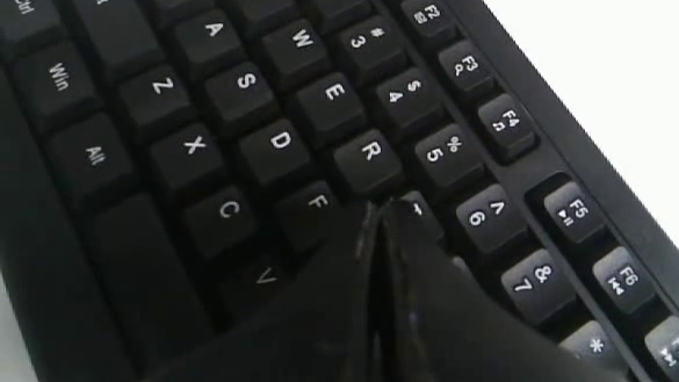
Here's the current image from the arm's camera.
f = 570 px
the keyboard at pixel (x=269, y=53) alignment move from the gripper axis	Left: 28 mm, up: 34 mm
the keyboard depth along approach from the jaw tips	49 mm
